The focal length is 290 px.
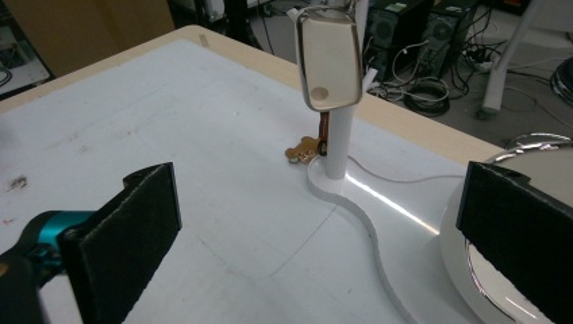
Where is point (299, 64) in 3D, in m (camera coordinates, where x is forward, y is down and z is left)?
(0.187, -0.062, -0.008)

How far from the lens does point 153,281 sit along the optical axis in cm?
24.7

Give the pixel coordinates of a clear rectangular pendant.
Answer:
[329, 61]

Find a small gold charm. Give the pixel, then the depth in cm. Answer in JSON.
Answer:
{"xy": [302, 149], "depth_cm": 33.6}

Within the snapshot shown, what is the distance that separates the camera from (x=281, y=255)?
0.850ft

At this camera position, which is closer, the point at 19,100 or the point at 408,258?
the point at 408,258

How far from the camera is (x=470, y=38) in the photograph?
1.83 m

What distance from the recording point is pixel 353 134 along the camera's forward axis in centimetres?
36.3

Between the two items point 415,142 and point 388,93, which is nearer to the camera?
point 415,142

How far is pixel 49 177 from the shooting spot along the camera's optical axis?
336 millimetres

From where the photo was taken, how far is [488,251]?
0.267 feet

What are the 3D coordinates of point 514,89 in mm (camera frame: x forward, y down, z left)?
(1486, -367, -1162)

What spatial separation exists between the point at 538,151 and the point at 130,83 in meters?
0.51

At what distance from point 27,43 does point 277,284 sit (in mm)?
2232

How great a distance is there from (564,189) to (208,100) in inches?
15.46

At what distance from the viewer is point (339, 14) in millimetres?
177

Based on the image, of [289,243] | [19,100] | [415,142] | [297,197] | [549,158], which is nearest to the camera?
[549,158]

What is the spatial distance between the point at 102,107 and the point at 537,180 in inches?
19.89

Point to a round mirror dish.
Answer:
(534, 153)

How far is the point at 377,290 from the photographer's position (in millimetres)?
235
